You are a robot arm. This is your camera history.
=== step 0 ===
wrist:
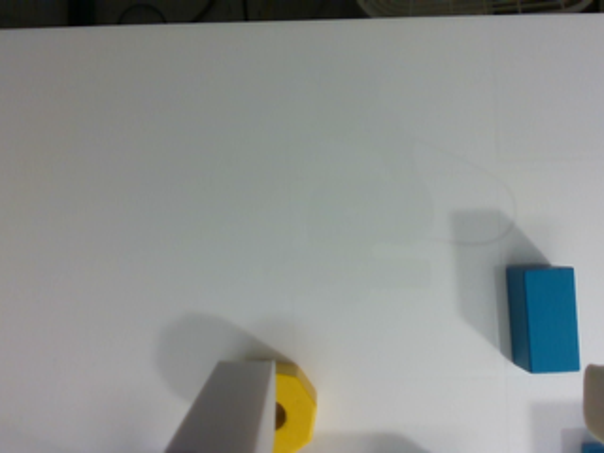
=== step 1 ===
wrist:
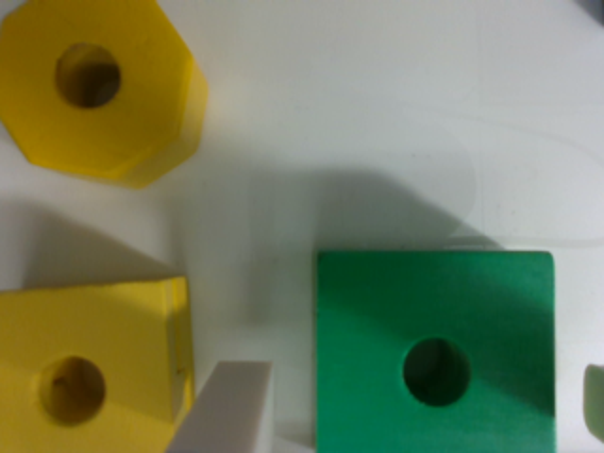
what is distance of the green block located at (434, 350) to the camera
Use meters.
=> 0.042m.
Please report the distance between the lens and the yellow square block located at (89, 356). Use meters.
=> 0.143m.
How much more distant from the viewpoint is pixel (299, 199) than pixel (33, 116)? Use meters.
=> 0.031m.
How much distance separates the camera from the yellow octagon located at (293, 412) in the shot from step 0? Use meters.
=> 0.032m.
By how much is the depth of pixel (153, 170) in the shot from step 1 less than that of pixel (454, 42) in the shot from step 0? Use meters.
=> 0.202m.
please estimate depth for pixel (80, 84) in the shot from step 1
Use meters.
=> 0.160m.
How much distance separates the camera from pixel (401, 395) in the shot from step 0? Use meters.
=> 0.366m.
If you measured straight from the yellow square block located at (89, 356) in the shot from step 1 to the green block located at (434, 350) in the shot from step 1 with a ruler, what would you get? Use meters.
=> 0.121m.
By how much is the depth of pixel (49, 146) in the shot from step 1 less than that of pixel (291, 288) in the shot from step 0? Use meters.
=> 0.223m.
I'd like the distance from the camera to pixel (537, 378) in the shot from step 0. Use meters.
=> 0.364m.
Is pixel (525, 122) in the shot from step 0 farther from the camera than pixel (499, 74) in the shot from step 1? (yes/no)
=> Yes.
